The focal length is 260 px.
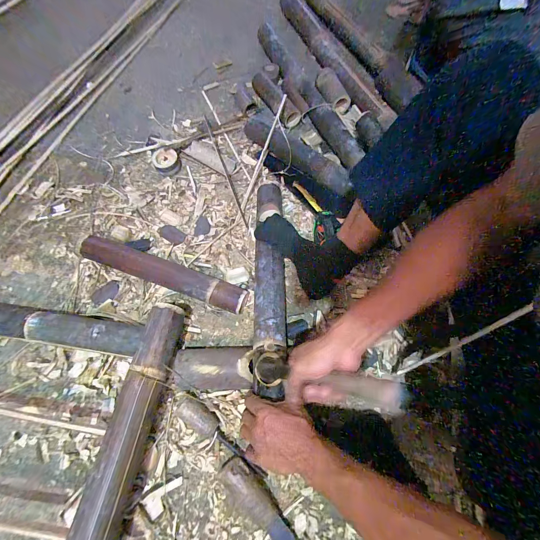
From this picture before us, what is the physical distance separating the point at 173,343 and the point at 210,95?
79.5 cm

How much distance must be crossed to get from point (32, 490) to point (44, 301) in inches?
14.03

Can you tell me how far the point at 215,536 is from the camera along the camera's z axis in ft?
1.48

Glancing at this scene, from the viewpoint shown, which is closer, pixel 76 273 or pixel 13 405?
pixel 13 405

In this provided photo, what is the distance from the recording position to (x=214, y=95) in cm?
86.3

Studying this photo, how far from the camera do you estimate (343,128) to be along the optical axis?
809 millimetres

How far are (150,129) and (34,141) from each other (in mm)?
338

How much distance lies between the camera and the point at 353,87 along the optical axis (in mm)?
801

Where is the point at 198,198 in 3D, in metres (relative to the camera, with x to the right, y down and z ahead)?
(-0.197, -0.198, 0.730)

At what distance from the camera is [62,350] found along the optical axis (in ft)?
1.80

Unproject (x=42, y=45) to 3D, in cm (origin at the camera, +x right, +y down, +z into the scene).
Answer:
(-73.8, -72.8, 86.0)

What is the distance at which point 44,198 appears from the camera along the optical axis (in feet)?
2.33

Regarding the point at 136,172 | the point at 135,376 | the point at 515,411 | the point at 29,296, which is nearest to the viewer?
the point at 515,411

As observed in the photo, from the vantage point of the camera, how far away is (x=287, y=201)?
0.75 m

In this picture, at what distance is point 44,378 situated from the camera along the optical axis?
0.54 m

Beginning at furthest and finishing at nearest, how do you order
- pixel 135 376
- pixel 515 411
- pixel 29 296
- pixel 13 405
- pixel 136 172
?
pixel 136 172 → pixel 29 296 → pixel 13 405 → pixel 135 376 → pixel 515 411

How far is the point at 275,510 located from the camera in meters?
0.47

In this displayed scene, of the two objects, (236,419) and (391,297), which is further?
(391,297)

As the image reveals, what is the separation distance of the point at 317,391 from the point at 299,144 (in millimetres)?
725

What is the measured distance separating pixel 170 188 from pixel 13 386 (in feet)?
1.82

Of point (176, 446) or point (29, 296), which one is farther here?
point (29, 296)

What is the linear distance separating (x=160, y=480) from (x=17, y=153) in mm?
936

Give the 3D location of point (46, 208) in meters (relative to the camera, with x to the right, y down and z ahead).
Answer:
(-0.589, -0.161, 0.697)
